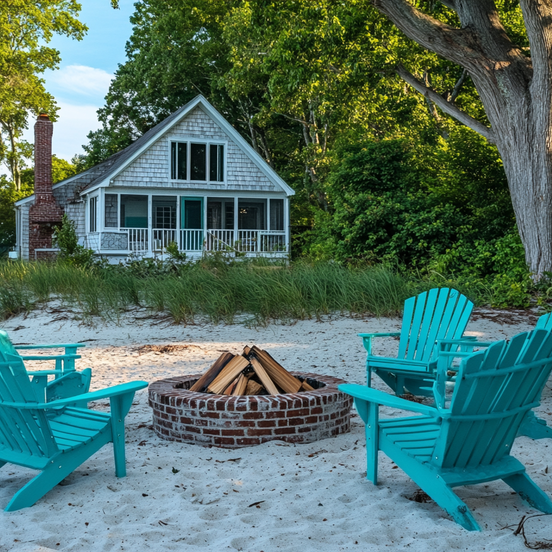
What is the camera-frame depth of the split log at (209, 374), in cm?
443.4
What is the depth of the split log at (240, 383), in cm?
422.7
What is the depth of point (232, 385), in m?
4.234
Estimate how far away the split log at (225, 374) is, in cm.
430.9
